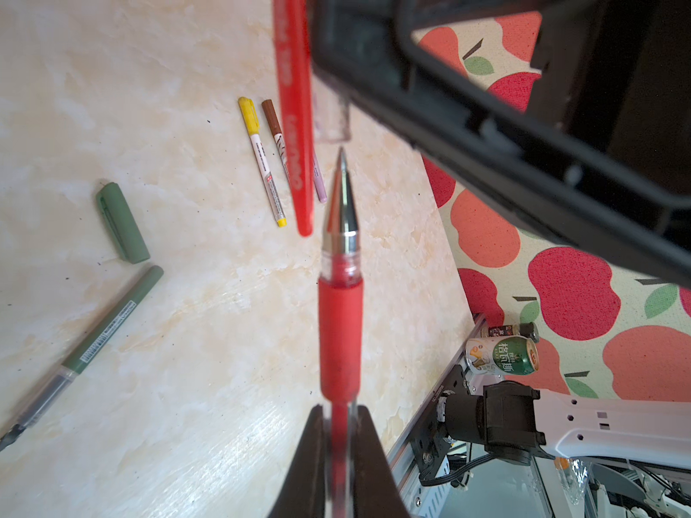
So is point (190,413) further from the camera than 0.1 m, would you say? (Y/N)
Y
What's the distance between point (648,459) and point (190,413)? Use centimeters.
44.6 cm
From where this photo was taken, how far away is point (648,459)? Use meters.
0.310 m
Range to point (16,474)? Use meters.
0.159 m
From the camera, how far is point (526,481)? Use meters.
0.681 m
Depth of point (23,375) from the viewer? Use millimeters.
168 mm
